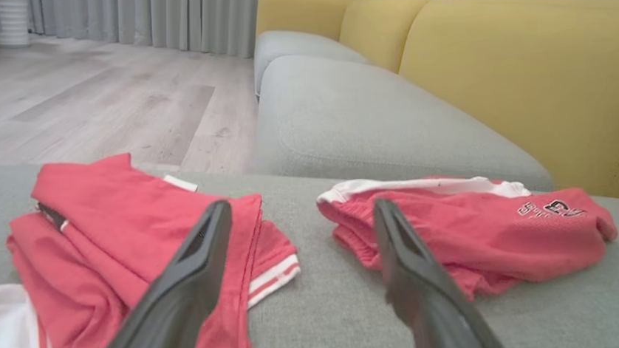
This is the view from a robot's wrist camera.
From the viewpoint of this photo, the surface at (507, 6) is 102.9 centimetres away.
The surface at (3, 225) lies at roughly 26.0 centimetres from the camera.
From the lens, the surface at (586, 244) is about 29.2 centimetres away.
